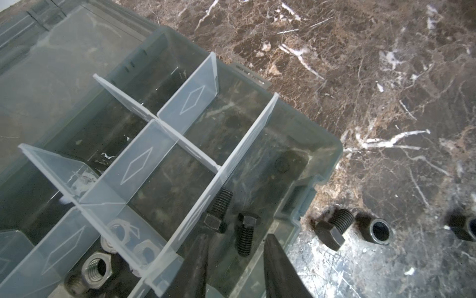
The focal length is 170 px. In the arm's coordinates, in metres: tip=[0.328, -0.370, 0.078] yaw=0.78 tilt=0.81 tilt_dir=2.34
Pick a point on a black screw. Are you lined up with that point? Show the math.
Black screw: pixel (245, 238)
Spot straight below the gripper: (235, 230)
Gap right in the image: about 0.008 m
Gap up in the image: about -0.005 m
Image right, in the arm's axes = (cos(yaw), sin(yaw)) = (cos(0.78), sin(0.78)) = (0.711, 0.703)
Image up, in the arm's axes = (-sin(yaw), cos(yaw)) = (-0.703, 0.711)
Move = gap right * image right + gap up * image up = 0.008 * (0.711, 0.703) + (-0.005) * (-0.703, 0.711) = (0.009, 0.002) m
New position = tip + move = (0.328, -0.370) + (0.009, 0.002) = (0.337, -0.368) m
Distance to move = sqrt(0.009^2 + 0.002^2) = 0.009 m
Lined up (within 0.02 m)? 0.009 < 0.02, so yes
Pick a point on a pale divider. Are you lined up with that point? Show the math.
Pale divider: pixel (247, 139)
Spot straight below the gripper: (235, 230)
Gap right in the image: about 0.008 m
Gap up in the image: about 0.064 m
Image right, in the arm's axes = (cos(yaw), sin(yaw)) = (cos(0.78), sin(0.78)) = (0.711, 0.703)
Image up, in the arm's axes = (-sin(yaw), cos(yaw)) = (-0.703, 0.711)
Move = gap right * image right + gap up * image up = 0.008 * (0.711, 0.703) + 0.064 * (-0.703, 0.711) = (-0.039, 0.051) m
New position = tip + move = (0.328, -0.370) + (-0.039, 0.051) = (0.289, -0.319) m
Distance to move = sqrt((-0.039)^2 + 0.051^2) = 0.064 m
Lined up (within 0.02 m)? 0.064 >= 0.02, so no
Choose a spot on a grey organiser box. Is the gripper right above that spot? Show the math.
Grey organiser box: pixel (328, 152)
Spot straight below the gripper: (235, 230)
Gap right in the image: about 0.077 m
Gap up in the image: about 0.059 m
Image right, in the arm's axes = (cos(yaw), sin(yaw)) = (cos(0.78), sin(0.78)) = (0.711, 0.703)
Image up, in the arm's axes = (-sin(yaw), cos(yaw)) = (-0.703, 0.711)
Move = gap right * image right + gap up * image up = 0.077 * (0.711, 0.703) + 0.059 * (-0.703, 0.711) = (0.013, 0.096) m
New position = tip + move = (0.328, -0.370) + (0.013, 0.096) = (0.341, -0.274) m
Distance to move = sqrt(0.013^2 + 0.096^2) = 0.097 m
Lined up (within 0.02 m)? 0.097 >= 0.02, so no
